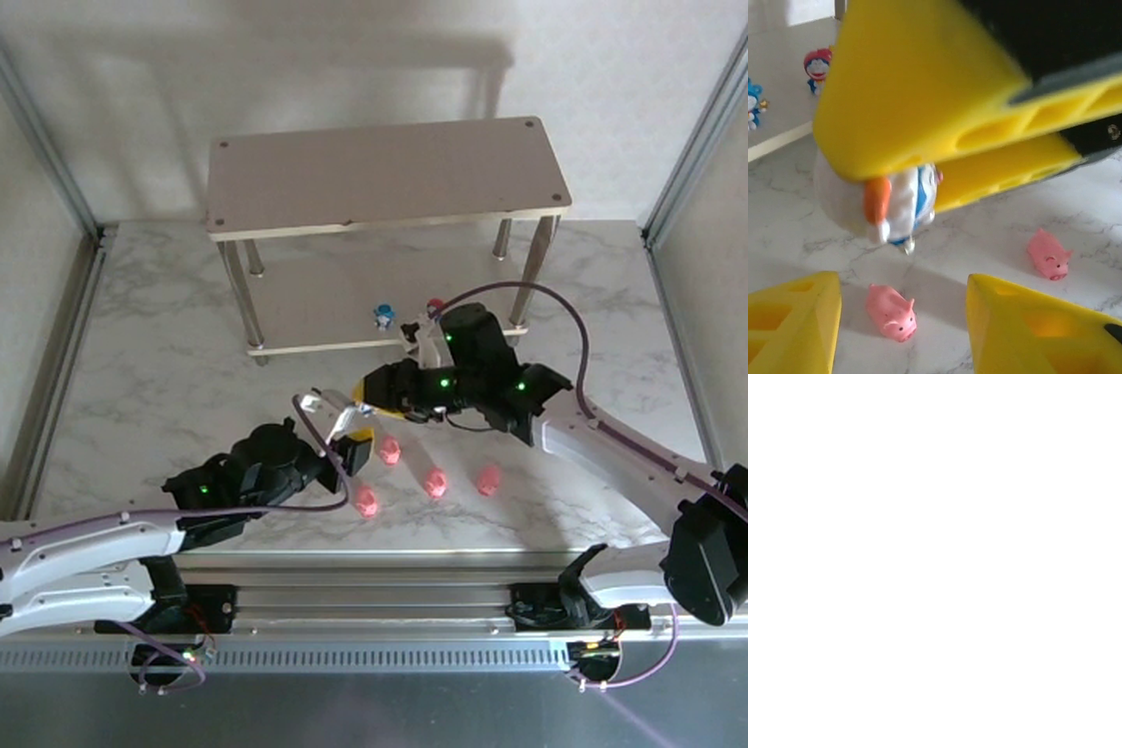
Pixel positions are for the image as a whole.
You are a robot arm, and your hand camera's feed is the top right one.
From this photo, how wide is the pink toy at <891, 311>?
45 mm.
